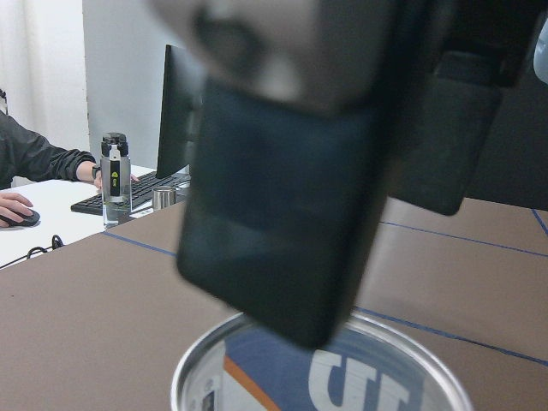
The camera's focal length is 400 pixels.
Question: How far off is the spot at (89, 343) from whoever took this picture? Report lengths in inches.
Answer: 17.0 inches

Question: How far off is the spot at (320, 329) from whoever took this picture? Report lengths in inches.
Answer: 3.0 inches

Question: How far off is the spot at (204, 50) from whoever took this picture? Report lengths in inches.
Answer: 2.7 inches

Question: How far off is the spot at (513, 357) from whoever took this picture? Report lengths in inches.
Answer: 18.3 inches

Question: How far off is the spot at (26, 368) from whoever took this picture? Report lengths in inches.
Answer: 15.3 inches

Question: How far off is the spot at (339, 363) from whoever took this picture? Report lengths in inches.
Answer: 5.8 inches

